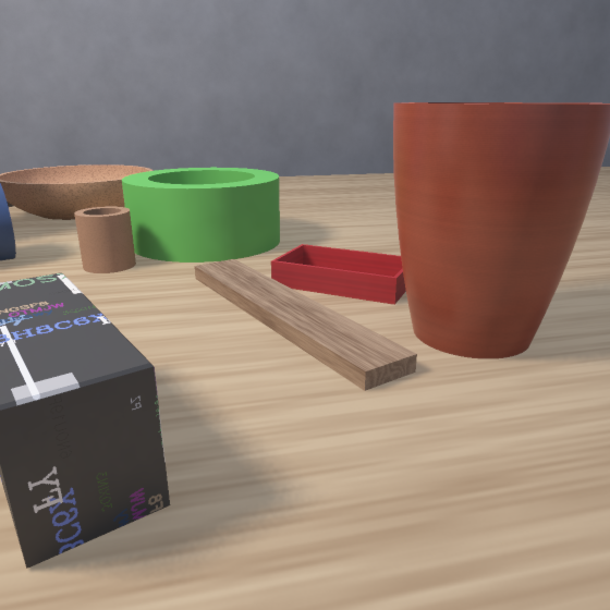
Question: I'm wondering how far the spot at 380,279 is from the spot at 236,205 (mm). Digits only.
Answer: 119

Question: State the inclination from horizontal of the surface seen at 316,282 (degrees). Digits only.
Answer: 90

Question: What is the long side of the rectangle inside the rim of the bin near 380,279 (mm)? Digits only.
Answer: 69

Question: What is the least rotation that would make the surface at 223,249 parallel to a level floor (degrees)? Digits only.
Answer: 90

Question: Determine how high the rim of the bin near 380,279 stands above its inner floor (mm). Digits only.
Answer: 13

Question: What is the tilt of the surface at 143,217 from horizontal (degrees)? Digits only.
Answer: 90

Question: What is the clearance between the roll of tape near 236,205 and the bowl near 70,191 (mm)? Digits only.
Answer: 56

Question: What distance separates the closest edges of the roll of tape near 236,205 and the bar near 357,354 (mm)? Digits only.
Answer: 25

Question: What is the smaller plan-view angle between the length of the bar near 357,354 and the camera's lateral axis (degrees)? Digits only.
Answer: 56

